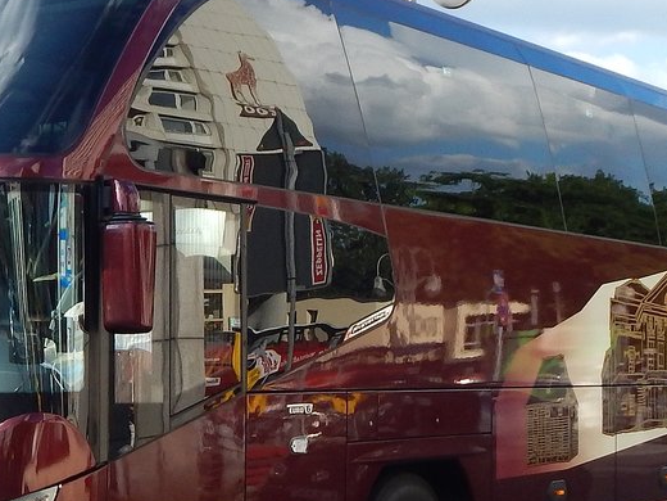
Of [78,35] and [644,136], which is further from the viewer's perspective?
[644,136]

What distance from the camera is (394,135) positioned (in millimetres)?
8841

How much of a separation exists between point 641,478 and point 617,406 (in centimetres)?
61

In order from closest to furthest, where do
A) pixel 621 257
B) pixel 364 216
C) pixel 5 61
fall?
pixel 5 61, pixel 364 216, pixel 621 257

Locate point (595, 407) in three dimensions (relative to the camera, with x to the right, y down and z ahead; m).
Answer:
(1.63, 0.98, 10.63)

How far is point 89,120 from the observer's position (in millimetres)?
6705

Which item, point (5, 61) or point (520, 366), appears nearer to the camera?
point (5, 61)

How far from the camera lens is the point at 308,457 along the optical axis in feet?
25.4

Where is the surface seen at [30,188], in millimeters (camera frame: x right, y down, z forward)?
(-1186, -244, 6506)

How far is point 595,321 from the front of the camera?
10.6m

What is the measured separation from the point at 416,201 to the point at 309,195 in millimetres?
1056

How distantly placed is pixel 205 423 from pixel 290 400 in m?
0.65

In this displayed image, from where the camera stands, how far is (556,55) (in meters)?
11.2

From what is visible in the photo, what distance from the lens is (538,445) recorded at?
985 centimetres

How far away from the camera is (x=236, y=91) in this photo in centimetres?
761

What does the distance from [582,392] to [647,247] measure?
1424 mm

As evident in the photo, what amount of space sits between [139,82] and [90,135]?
0.41 metres

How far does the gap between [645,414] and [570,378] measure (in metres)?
1.24

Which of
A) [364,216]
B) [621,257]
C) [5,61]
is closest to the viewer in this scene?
[5,61]

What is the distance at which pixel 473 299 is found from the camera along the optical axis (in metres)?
9.23

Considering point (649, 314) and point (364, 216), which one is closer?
point (364, 216)

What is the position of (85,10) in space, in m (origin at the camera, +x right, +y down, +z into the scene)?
(-1.05, -1.02, 7.08)

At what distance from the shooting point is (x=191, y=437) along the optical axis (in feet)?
23.0
